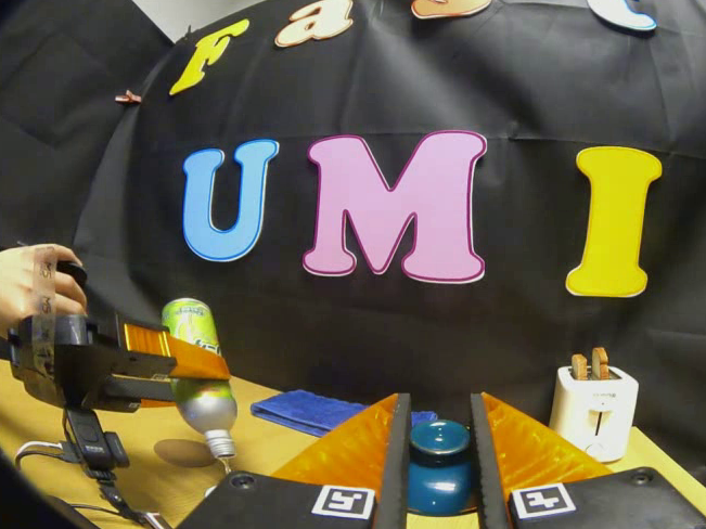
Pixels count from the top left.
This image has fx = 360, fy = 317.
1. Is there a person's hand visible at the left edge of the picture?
Yes, a hand is visible at the left edge, holding a gripper device.
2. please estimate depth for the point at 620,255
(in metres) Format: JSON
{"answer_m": 0.427}
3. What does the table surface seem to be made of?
Light-coloured wood
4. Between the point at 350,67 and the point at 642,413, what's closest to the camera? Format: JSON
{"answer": "point at 642,413"}
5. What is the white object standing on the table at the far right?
It is a toaster with slices of bread sticking out of the top.
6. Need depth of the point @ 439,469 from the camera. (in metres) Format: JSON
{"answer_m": 0.097}
